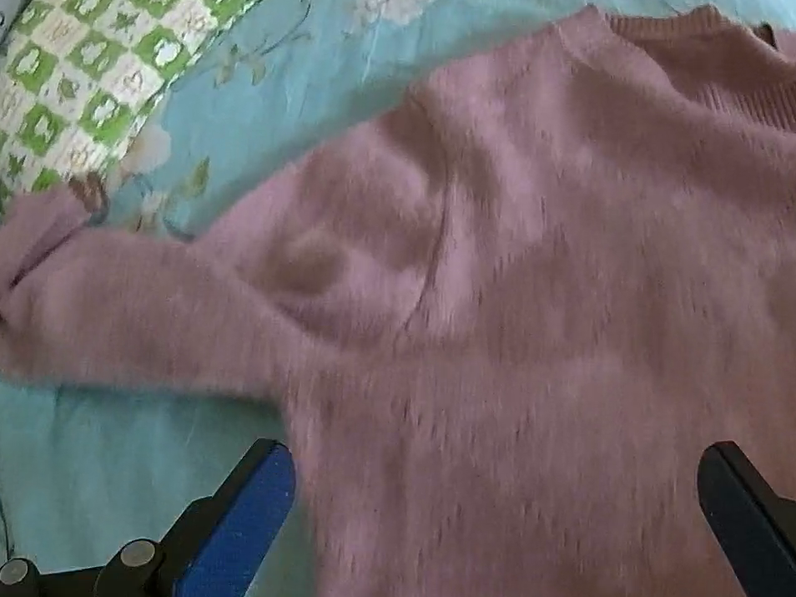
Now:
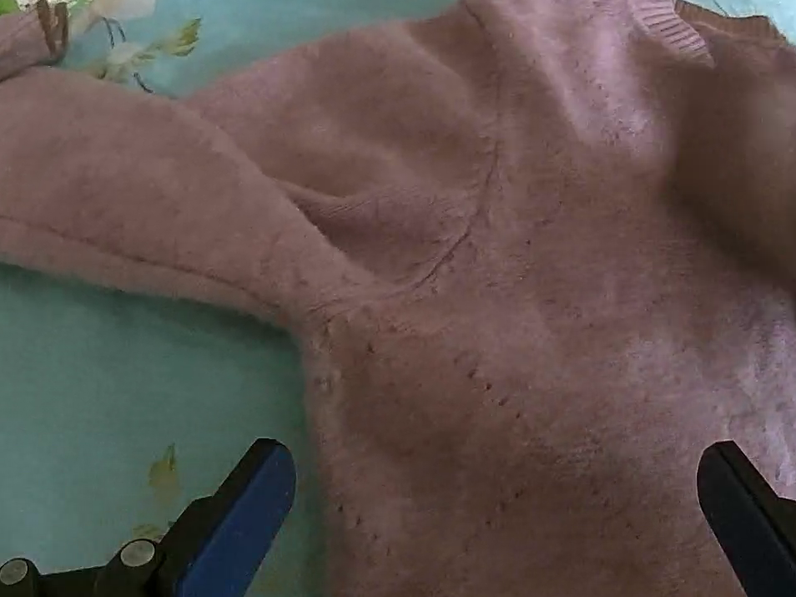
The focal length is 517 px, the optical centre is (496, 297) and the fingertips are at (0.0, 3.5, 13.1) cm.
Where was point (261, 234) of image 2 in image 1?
[247, 334]
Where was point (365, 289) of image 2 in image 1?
[330, 362]
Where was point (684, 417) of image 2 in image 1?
[629, 426]
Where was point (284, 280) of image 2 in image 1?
[265, 365]
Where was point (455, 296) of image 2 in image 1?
[410, 357]
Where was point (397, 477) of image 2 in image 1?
[360, 504]
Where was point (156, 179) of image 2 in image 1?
[174, 306]
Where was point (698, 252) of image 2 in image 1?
[654, 265]
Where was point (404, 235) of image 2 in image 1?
[367, 315]
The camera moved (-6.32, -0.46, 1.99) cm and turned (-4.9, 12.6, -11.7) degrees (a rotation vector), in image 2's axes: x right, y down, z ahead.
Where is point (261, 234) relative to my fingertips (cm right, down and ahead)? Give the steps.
In image 1: (247, 334)
Lens distortion: too large to triangulate
Estimated depth ≈ 13.4 cm
Right of the camera ≈ -6.6 cm
Down from the camera ≈ -1.8 cm
Offset = (right, down, depth) − fingertips = (-6.6, -1.8, 13.4) − (0.0, 3.5, 13.1) = (-6.6, -5.3, 0.3) cm
Between the fingers? no
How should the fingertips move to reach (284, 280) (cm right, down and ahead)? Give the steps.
In image 1: (265, 365)
Lens distortion: too large to triangulate
Estimated depth ≈ 13.1 cm
Right of the camera ≈ -5.7 cm
Down from the camera ≈ -0.5 cm
Offset = (right, down, depth) − fingertips = (-5.7, -0.5, 13.1) − (0.0, 3.5, 13.1) = (-5.7, -4.0, 0.0) cm
Between the fingers? no
